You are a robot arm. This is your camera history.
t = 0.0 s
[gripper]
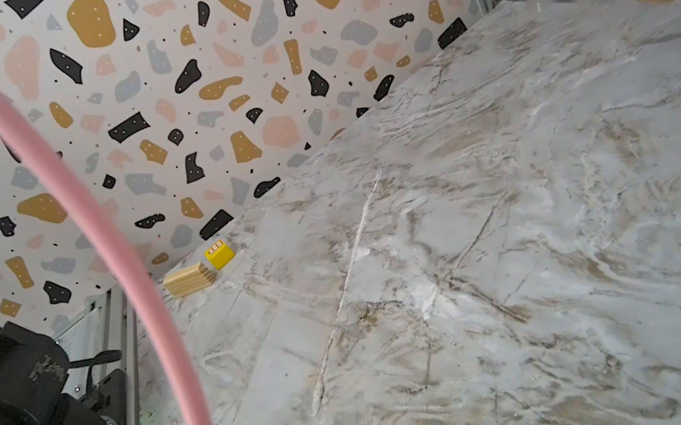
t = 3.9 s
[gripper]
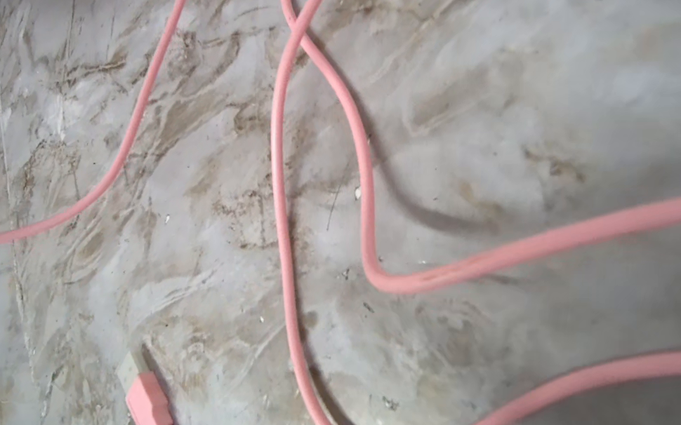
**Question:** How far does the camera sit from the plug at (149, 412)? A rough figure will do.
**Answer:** 20 centimeters.

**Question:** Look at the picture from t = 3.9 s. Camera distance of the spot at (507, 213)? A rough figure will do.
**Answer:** 12 centimeters.

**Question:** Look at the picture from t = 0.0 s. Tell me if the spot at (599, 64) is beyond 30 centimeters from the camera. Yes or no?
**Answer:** Yes.

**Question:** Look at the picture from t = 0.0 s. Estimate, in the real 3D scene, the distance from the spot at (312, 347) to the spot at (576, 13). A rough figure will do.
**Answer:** 51 centimeters.

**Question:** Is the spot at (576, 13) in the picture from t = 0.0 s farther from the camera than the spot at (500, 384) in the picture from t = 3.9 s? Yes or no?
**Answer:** Yes.

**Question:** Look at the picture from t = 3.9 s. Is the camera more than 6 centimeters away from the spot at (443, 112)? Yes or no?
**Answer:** Yes.

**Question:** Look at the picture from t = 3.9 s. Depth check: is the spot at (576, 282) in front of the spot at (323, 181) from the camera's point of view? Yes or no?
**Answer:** Yes.

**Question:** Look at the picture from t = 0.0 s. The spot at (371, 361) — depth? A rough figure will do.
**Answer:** 38 centimeters.

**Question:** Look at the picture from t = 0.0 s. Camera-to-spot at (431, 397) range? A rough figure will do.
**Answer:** 34 centimeters.

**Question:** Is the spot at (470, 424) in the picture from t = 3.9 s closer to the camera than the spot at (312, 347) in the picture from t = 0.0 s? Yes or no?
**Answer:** Yes.

